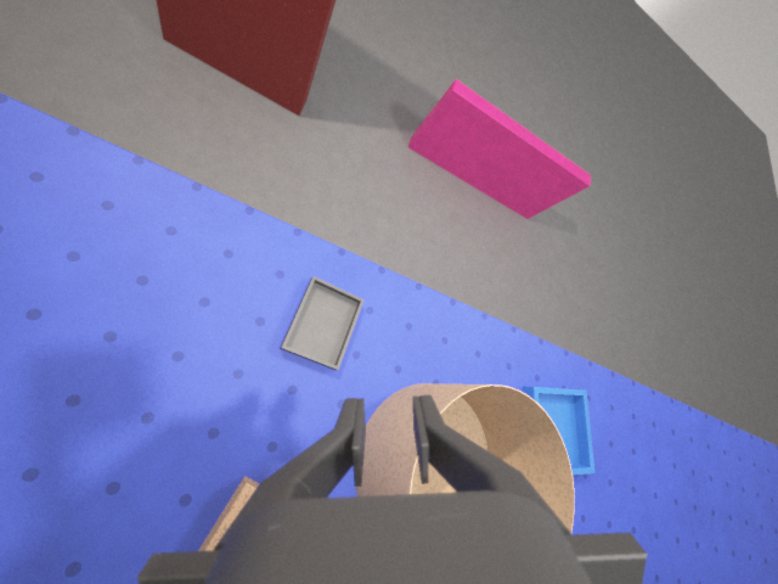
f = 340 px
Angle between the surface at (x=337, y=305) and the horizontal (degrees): 0
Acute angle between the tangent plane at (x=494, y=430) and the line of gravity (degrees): 0
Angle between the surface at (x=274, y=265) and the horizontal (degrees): 0
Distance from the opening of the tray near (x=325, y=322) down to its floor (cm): 1.0
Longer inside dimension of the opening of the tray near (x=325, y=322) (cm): 7.7
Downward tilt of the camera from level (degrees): 61
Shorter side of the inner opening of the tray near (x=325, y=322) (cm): 5.7
